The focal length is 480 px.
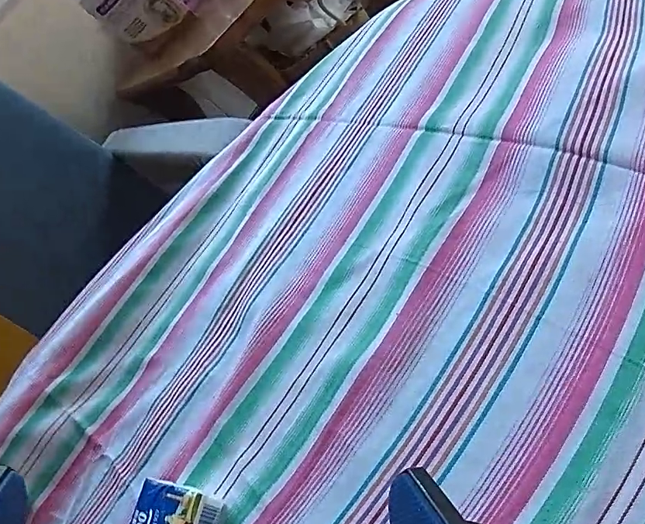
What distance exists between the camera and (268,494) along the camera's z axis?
233 mm

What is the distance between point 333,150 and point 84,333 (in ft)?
0.891

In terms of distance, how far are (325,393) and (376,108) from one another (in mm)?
234

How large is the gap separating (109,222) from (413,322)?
2.422ft

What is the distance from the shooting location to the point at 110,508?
0.292m

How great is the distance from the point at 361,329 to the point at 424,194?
95mm

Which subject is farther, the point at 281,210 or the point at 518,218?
the point at 281,210

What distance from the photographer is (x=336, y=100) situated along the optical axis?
0.415 meters

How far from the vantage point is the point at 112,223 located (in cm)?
83.2

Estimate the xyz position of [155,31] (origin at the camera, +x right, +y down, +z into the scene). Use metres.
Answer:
(-0.331, -0.522, 0.920)

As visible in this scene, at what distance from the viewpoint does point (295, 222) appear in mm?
351

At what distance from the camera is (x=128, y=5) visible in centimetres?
86.9

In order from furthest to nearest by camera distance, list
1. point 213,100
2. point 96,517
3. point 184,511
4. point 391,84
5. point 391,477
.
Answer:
point 213,100, point 391,84, point 96,517, point 184,511, point 391,477

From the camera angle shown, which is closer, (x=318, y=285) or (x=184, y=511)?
(x=184, y=511)

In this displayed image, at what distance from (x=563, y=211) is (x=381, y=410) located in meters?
0.142

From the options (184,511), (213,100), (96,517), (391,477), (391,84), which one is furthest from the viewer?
(213,100)

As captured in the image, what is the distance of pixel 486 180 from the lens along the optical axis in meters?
0.273

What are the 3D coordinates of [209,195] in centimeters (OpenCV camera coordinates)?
(-10.2, -6.3, 43.3)

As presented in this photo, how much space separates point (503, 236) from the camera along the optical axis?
0.804 ft

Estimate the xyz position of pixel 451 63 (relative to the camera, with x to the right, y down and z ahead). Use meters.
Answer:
(0.110, -0.160, 0.353)

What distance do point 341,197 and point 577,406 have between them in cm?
21.6

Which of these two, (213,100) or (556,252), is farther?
(213,100)

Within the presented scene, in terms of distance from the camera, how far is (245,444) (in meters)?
0.263
